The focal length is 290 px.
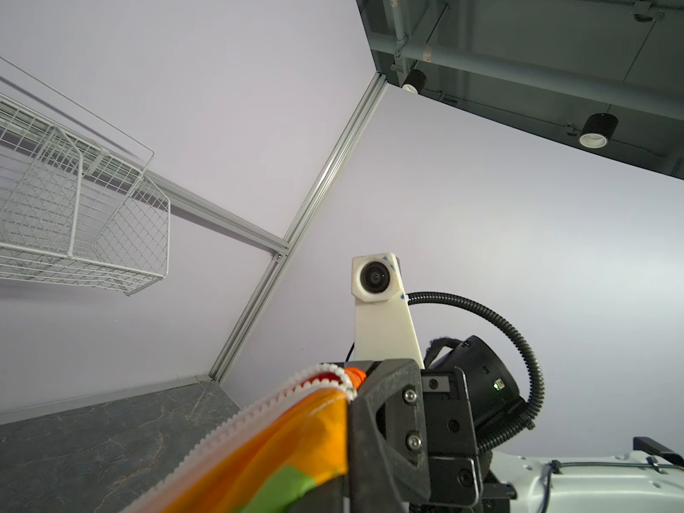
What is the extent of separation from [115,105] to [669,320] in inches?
39.70

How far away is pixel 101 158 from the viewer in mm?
372

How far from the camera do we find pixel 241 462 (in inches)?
2.82

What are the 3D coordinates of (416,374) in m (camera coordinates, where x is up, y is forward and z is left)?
(-0.066, 0.174, -0.045)

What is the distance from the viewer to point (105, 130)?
0.384 meters

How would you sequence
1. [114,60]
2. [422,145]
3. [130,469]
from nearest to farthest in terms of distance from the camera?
[114,60] → [130,469] → [422,145]

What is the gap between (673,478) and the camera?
0.829 ft

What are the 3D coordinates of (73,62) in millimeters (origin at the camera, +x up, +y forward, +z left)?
(213, 334, 316)

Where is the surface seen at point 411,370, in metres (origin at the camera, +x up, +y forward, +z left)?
(-0.063, 0.171, -0.041)

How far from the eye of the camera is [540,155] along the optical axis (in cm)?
69.8

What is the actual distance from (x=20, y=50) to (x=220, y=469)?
0.458 meters

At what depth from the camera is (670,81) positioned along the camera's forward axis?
85.51 inches

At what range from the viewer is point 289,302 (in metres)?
0.819

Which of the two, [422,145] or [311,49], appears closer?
[311,49]

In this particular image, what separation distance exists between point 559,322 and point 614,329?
0.093m

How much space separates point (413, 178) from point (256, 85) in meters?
0.442

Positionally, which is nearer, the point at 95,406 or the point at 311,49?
the point at 95,406

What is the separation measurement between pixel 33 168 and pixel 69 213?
0.066 meters

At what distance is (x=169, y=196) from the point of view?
1.565 ft

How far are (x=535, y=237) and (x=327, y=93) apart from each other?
596 millimetres

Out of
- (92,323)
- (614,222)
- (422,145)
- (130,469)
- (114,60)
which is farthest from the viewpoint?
(422,145)

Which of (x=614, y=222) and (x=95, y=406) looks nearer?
(x=95, y=406)

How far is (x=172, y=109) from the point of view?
0.444 metres
